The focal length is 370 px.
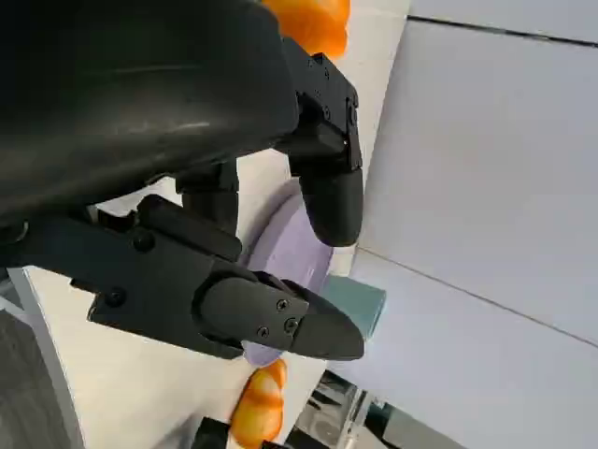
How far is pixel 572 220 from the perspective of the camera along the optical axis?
508 mm

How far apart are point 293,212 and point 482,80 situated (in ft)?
1.212

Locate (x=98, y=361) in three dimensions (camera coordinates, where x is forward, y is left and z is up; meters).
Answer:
(0.204, 0.115, -0.076)

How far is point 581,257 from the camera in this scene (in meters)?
0.519

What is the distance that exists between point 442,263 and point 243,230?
0.445 metres

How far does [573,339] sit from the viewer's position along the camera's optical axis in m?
0.565

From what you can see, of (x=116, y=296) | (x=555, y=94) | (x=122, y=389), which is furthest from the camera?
(x=555, y=94)

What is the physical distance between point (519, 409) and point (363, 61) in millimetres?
661

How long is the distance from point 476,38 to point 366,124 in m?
0.183

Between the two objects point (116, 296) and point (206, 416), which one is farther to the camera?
point (206, 416)

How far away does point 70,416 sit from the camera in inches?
8.01

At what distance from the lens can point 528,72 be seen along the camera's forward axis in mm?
475

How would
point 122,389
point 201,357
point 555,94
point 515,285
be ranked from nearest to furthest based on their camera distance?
point 122,389
point 201,357
point 555,94
point 515,285

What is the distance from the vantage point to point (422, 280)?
67.3cm

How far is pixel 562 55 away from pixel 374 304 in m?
0.407

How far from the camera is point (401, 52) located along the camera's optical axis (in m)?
0.548

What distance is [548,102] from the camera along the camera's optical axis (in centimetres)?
47.5

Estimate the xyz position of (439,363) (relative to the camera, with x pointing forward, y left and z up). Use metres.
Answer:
(0.720, -0.267, -0.271)

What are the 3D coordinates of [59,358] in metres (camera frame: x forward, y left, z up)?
(0.177, 0.119, -0.065)

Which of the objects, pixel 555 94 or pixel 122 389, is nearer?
pixel 122 389

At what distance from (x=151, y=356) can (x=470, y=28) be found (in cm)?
54.5

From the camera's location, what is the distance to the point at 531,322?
59.1cm

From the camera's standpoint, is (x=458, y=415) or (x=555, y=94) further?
(x=458, y=415)
